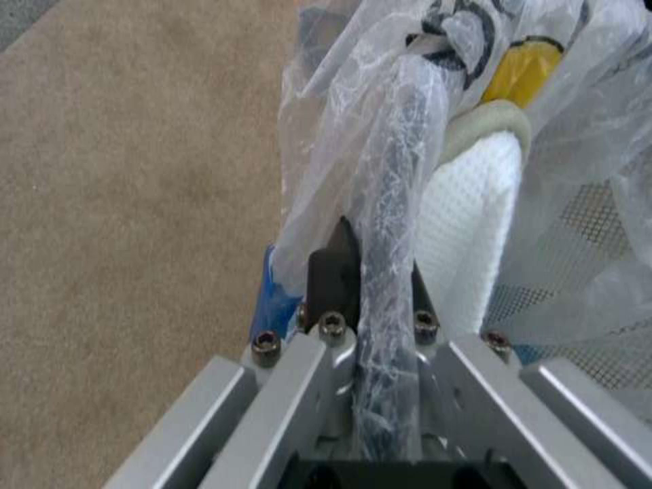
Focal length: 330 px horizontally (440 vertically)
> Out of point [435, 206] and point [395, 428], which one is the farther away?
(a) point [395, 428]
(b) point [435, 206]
b
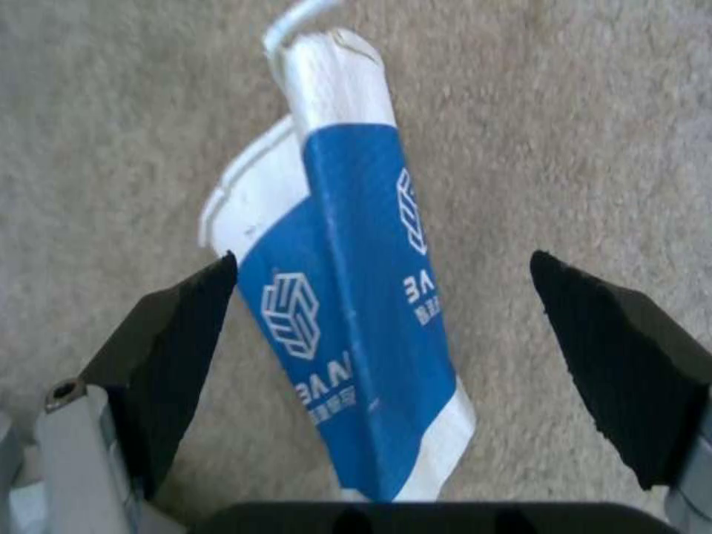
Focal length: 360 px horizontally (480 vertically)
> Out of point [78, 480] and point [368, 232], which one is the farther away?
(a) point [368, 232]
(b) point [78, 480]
a
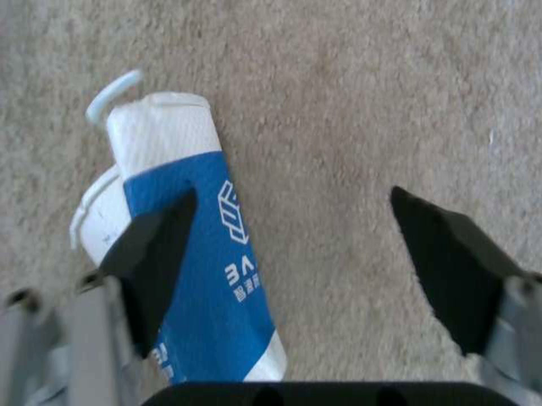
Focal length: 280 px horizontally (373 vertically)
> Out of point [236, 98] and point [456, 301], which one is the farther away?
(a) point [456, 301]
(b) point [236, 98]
b
